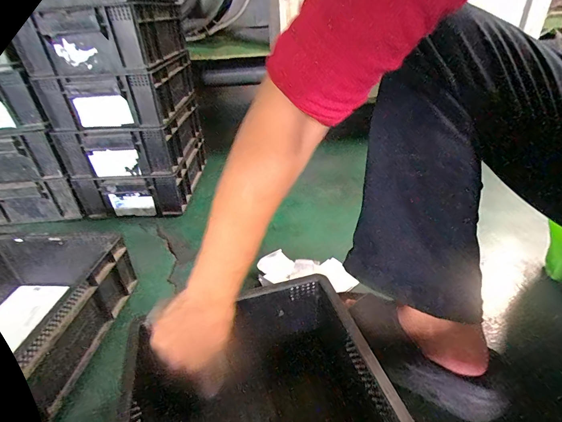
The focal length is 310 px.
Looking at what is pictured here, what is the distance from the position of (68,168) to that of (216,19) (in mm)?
1128

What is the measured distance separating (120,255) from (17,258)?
0.605 feet

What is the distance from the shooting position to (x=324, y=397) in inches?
15.04

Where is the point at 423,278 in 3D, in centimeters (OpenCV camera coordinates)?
(17.9, 8.5, 39.5)

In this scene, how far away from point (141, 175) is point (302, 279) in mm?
494

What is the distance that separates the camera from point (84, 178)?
702 mm

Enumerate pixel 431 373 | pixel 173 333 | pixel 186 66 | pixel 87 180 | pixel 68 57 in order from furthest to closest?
pixel 186 66 > pixel 87 180 > pixel 68 57 > pixel 431 373 > pixel 173 333

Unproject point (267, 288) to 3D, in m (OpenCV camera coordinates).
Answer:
(-0.017, 0.098, 0.401)

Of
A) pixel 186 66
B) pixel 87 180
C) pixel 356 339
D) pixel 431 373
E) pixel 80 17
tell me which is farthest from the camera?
pixel 186 66

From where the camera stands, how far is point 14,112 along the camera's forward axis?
0.65 metres

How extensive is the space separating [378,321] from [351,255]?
0.305ft

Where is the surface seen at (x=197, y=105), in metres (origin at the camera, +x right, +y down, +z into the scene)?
(-0.246, -0.311, 0.929)

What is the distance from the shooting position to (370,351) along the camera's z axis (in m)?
0.40

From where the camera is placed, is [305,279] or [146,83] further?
[146,83]

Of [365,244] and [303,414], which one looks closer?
[303,414]

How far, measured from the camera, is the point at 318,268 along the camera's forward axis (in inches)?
23.08

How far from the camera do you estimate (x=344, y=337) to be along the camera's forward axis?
0.41 m

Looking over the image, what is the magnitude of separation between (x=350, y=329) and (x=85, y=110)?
2.206 ft

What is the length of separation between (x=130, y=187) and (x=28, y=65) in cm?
28.7

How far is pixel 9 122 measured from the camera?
2.164 ft

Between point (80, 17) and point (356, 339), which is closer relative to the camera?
point (356, 339)

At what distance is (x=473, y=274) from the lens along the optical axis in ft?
1.22

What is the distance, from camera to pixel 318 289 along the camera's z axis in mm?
413
